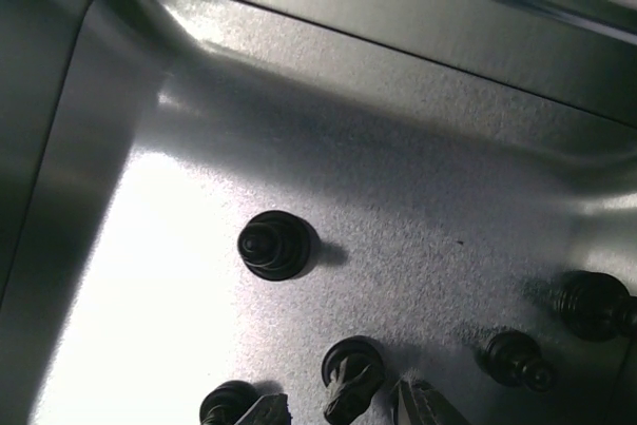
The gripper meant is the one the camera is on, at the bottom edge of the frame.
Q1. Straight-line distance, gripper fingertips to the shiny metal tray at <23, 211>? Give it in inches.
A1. 4.4 inches in a straight line.

